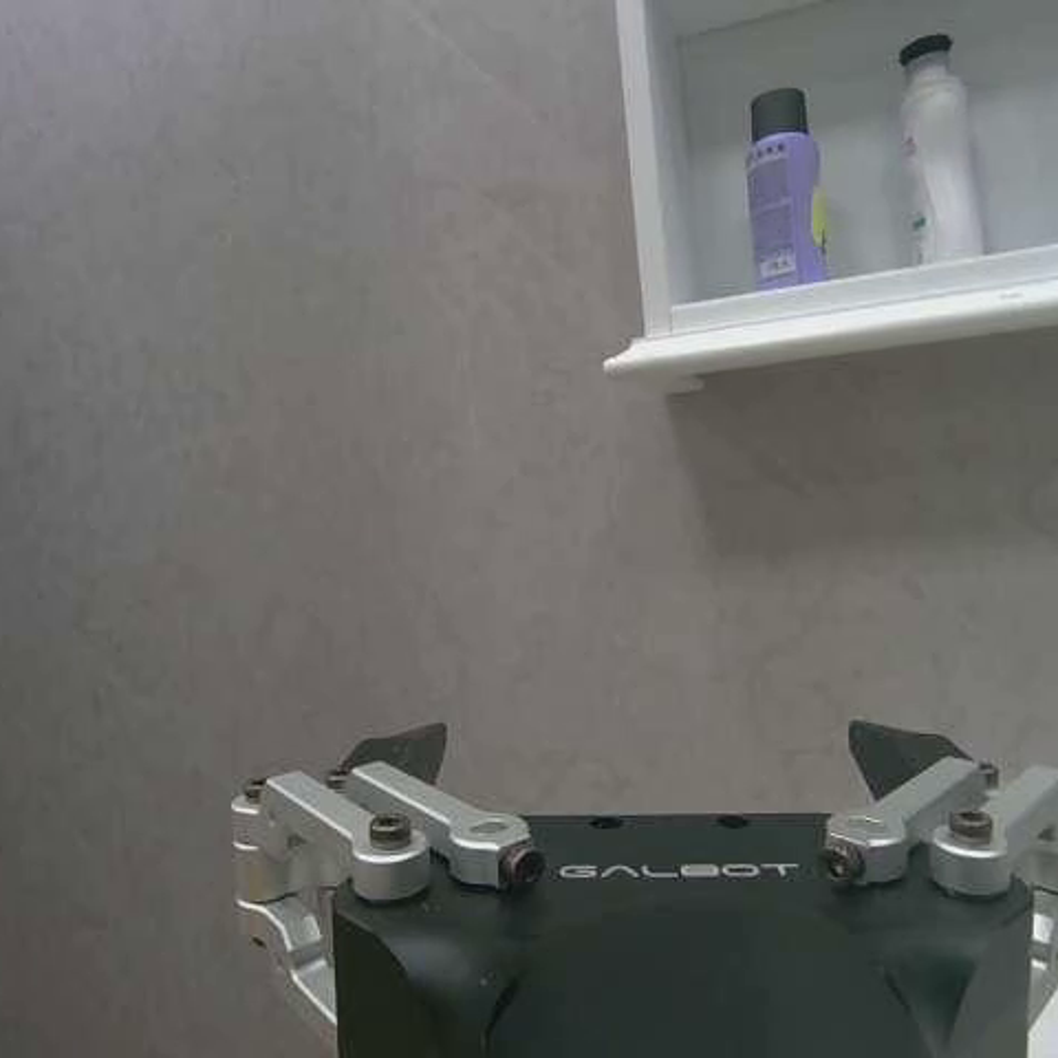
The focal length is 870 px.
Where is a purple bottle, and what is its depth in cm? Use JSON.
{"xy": [785, 199], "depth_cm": 50.1}
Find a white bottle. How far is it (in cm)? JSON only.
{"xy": [946, 225], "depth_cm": 51.0}
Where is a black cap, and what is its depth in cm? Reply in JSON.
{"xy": [781, 111], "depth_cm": 50.2}
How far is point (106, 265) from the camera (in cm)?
78.1
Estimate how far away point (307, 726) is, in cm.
75.2
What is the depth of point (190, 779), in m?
0.801
